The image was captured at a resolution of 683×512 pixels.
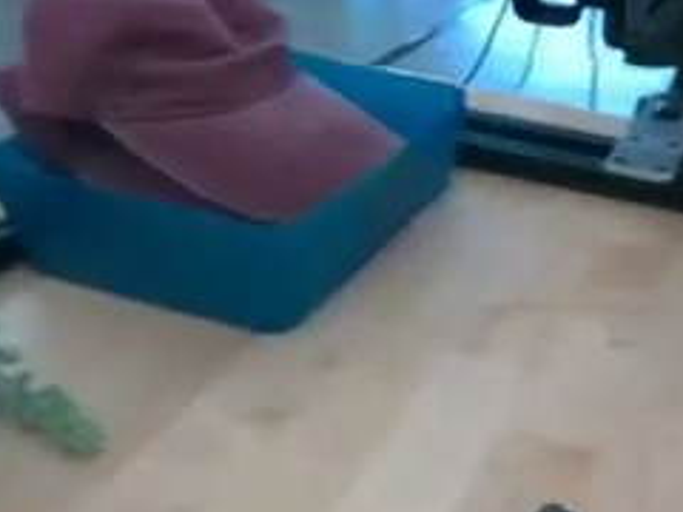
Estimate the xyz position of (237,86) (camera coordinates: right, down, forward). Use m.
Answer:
(-0.052, -0.090, 0.540)

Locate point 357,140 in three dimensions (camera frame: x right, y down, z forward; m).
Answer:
(0.011, -0.066, 0.557)

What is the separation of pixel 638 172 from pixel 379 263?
21.3 cm

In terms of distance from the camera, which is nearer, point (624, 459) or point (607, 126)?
point (624, 459)

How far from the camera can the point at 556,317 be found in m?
0.52

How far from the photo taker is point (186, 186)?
0.52 m

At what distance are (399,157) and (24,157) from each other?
0.20 m

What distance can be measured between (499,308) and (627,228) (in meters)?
0.14

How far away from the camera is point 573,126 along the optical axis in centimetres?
76.6

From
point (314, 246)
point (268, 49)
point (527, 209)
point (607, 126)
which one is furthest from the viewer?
point (607, 126)

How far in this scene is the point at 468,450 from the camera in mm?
418

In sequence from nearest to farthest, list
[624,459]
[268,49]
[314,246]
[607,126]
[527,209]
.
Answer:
[624,459]
[314,246]
[268,49]
[527,209]
[607,126]

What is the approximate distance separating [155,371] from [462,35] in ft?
12.18

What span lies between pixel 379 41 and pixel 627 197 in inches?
133.17

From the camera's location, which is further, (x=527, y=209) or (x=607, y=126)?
(x=607, y=126)

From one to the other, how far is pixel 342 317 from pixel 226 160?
0.10 metres

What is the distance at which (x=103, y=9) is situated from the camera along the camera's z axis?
1.679ft

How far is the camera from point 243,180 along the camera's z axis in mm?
516

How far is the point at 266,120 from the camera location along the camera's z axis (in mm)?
539

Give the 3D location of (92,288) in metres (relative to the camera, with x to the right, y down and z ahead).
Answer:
(-0.131, 0.020, 0.554)

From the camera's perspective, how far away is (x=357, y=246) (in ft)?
1.80

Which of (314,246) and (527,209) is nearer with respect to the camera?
(314,246)

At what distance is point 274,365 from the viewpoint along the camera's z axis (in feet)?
1.59
